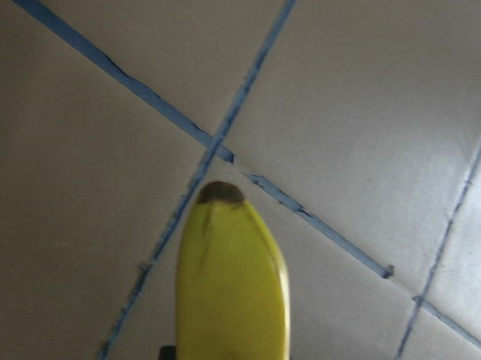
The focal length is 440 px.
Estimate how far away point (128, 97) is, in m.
0.318
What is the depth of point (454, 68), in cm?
55.2
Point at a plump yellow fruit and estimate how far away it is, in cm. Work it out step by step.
Location: (232, 274)
Endpoints: (177, 271), (286, 271)
Span in pixels = 286 − 177 = 109 px
Actual span ≈ 4.3 cm
Depth = focal length × actual span ÷ span in pixels = 440 × 4.3 ÷ 109 = 17.4 cm
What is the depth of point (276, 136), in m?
0.401
